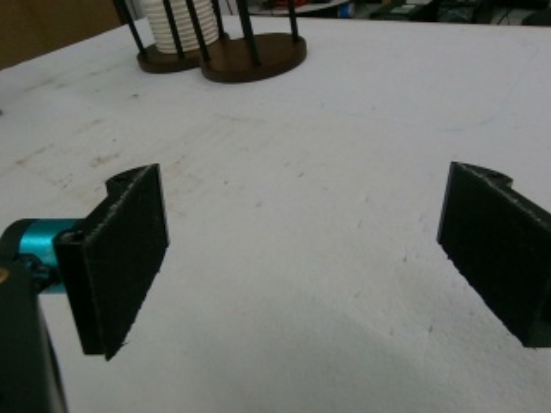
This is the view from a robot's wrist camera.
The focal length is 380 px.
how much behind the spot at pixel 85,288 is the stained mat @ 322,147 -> about 17 cm
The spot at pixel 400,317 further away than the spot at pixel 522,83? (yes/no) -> no
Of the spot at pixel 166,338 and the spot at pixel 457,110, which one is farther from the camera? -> the spot at pixel 457,110
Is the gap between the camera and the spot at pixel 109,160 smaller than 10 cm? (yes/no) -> no
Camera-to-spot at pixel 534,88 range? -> about 25 cm
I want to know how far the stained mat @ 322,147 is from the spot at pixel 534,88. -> about 15 cm
